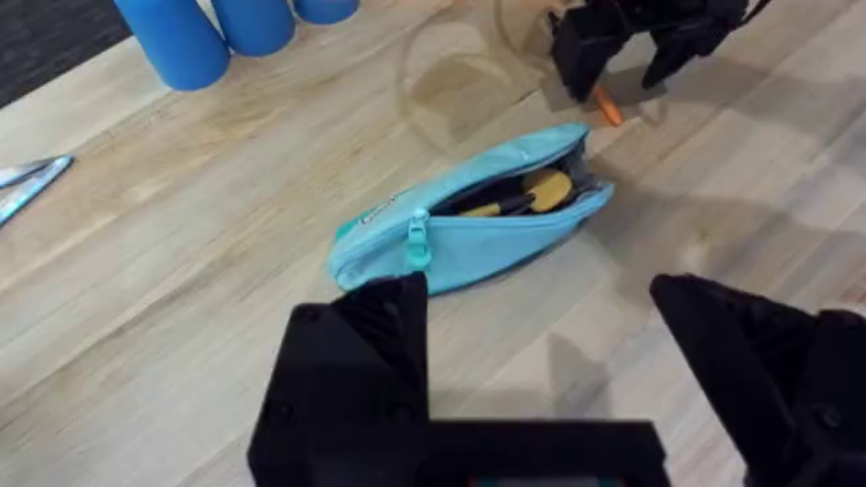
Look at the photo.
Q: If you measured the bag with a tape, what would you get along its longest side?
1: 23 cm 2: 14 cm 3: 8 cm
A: 1
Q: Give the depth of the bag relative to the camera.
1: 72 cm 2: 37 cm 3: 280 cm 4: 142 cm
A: 2
